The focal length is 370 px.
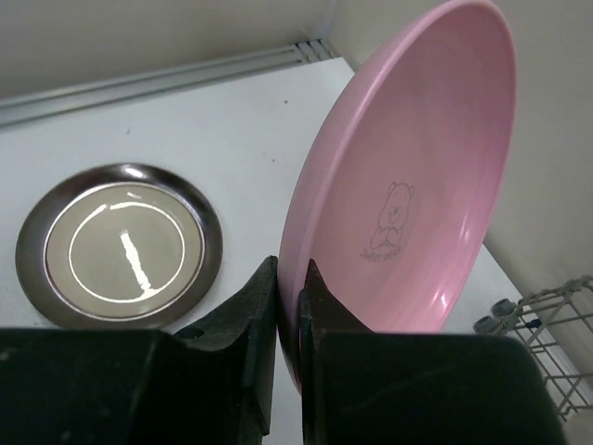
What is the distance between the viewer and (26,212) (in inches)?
17.28

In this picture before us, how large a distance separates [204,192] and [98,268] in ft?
0.555

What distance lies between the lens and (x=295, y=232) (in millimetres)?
107

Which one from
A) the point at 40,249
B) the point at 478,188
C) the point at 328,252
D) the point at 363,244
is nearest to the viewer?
the point at 328,252

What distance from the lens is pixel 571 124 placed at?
18.78 inches

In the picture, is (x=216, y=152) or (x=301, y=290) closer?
(x=301, y=290)

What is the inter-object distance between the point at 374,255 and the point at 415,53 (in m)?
0.096

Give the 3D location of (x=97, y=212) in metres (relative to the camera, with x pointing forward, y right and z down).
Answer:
(0.453, -0.260, -0.009)

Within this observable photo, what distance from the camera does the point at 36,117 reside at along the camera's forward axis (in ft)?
1.650

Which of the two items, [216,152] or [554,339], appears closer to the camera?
[216,152]

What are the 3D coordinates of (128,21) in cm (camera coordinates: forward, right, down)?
(53.2, -26.1, -29.3)

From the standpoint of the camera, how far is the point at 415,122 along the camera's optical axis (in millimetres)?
175

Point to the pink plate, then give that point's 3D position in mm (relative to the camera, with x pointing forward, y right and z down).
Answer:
(409, 184), at (191, 55, -18)

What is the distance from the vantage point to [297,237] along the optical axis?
105 mm

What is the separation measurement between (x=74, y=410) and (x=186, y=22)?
26.53 inches

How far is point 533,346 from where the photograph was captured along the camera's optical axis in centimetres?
57.1

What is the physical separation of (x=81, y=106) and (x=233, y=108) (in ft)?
0.739

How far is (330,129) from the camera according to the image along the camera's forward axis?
0.351ft
